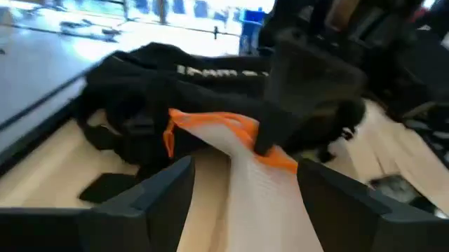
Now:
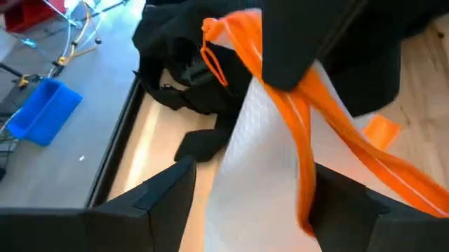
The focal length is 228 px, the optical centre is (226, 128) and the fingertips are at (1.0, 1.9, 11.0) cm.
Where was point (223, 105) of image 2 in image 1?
[148, 160]
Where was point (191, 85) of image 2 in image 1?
[129, 133]
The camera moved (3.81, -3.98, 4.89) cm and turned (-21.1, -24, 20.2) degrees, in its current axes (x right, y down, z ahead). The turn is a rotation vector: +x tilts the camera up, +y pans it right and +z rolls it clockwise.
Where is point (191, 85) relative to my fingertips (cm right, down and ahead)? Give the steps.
Same point in image 1: (129, 133)
Lens distortion: small
Corrected for the turn = (129, 133) rotated by (21.1, 24, -20.2) degrees = (220, 66)
Parallax in x = 220 − 191 = 29 px
Pixels from centre = 220 − 226 = -6 px
Depth = (focal length × move right − pixels from centre × move ahead) / parallax = (228 × 3.81 − (-6) × 4.89) / 29 = (868.68 − (-29.34)) / 29 = 898.02 / 29 = 31.0 cm
Right of the camera = (x − centre x) × depth / focal length = (191 − 226) × 31.0 / 228 = -4.8 cm
Down from the camera = (y − centre y) × depth / focal length = (85 − 128) × 31.0 / 228 = -5.8 cm
Offset = (right, down, depth) − fingertips = (-4.8, -5.8, 31.0) − (1.0, 1.9, 11.0) = (-5.8, -7.7, 20.0) cm
Between the fingers? no
